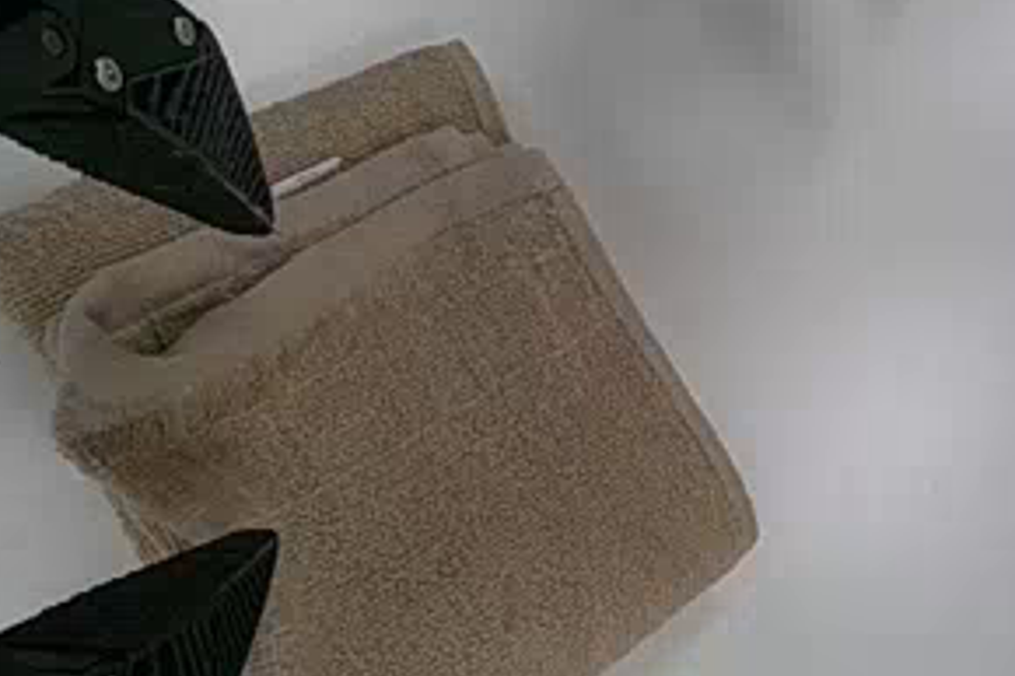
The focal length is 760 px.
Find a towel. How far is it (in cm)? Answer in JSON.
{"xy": [453, 432], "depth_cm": 24.7}
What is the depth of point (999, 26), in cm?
42.4
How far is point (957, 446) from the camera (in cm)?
36.2
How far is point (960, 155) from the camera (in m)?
0.40
